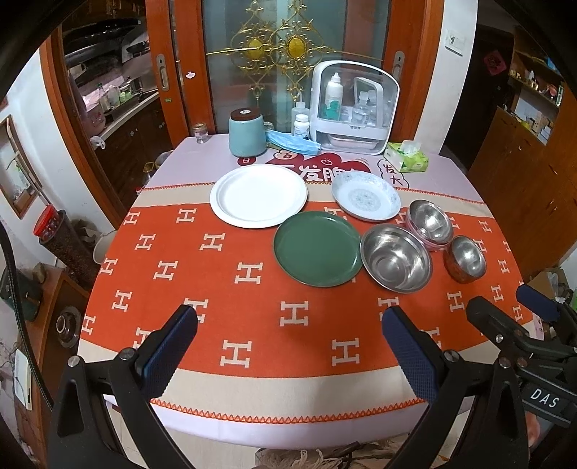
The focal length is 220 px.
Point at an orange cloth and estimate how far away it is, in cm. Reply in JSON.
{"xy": [216, 274], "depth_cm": 39.6}
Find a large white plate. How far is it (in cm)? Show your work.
Location: (258, 196)
Endpoints: (209, 198), (308, 194)
Size in pixels = sqrt((308 - 209)**2 + (198 - 194)**2) = 99 px
True size ~ 23.2 cm
Distance from the camera = focal length * true size / size in pixels = 220 * 23.2 / 99 = 51.6 cm
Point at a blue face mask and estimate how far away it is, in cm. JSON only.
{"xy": [293, 145], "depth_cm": 63.7}
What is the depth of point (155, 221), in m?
0.474
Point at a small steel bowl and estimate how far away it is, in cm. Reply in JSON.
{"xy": [465, 258], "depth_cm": 38.4}
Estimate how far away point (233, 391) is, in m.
0.276
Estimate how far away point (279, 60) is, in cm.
55.3
